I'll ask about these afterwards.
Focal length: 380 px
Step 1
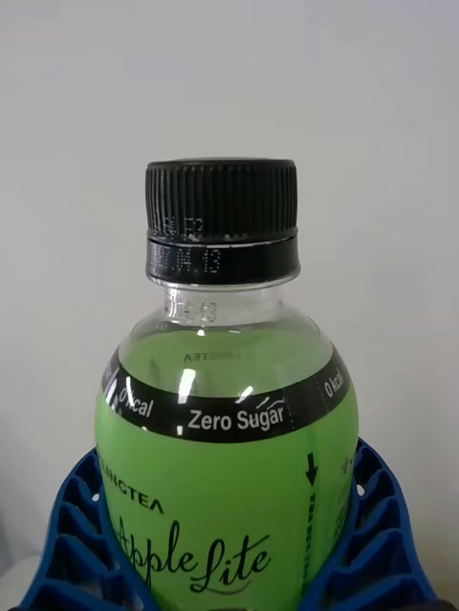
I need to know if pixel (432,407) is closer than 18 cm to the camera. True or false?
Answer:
false
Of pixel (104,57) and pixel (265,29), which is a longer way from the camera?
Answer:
pixel (104,57)
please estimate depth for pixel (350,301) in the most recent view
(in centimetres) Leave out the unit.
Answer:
26.0
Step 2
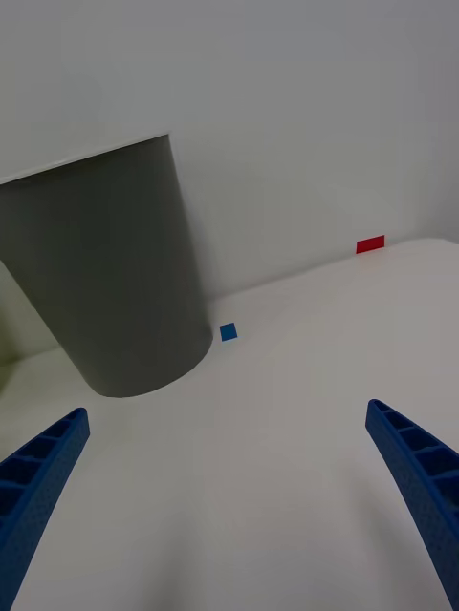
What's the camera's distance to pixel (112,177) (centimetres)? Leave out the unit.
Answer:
28.8
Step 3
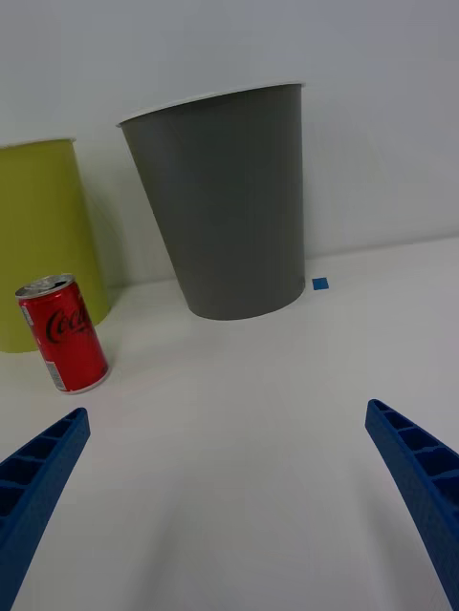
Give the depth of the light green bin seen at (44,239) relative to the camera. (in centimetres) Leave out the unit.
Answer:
41.9
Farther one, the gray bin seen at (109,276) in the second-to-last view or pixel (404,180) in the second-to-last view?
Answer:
pixel (404,180) in the second-to-last view
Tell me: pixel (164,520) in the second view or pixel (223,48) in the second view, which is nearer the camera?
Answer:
pixel (164,520) in the second view
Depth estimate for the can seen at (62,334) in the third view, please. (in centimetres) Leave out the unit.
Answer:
32.8
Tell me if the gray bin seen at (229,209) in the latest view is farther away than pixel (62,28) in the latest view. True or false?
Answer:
false
